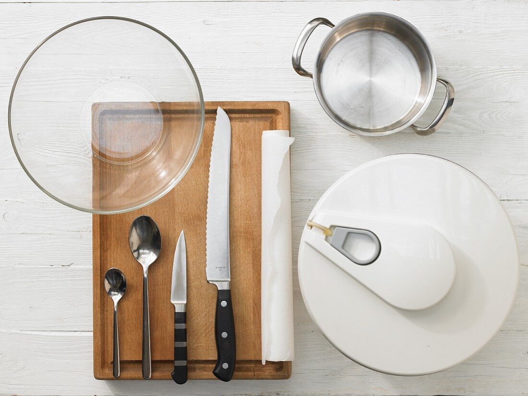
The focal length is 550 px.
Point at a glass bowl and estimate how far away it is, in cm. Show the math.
Pixel: (106, 114)
Endpoints: (53, 197), (160, 32)
Size in pixels = √((160 − 53)² + (197 − 32)²) = 197 px
Physical size ≈ 23.0 cm
Depth = focal length × physical size / size in pixels = 550 × 23.0 / 197 = 64.2 cm
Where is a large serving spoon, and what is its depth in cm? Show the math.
Pixel: (146, 257)
Endpoints: (144, 216), (147, 379)
Size in pixels = √((147 − 144)² + (379 − 216)²) = 163 px
Physical size ≈ 20.0 cm
Depth = focal length × physical size / size in pixels = 550 × 20.0 / 163 = 67.5 cm
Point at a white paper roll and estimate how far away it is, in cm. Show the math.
Pixel: (276, 247)
Endpoints: (275, 130), (278, 360)
Size in pixels = √((278 − 275)² + (360 − 130)²) = 230 px
Physical size ≈ 27.2 cm
Depth = focal length × physical size / size in pixels = 550 × 27.2 / 230 = 65.0 cm
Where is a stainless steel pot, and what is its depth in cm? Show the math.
Pixel: (374, 74)
Endpoints: (299, 36), (448, 112)
Size in pixels = √((448 − 299)² + (112 − 36)²) = 167 px
Physical size ≈ 21.1 cm
Depth = focal length × physical size / size in pixels = 550 × 21.1 / 167 = 69.5 cm
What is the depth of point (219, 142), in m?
0.67
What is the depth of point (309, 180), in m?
0.70
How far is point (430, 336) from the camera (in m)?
0.60
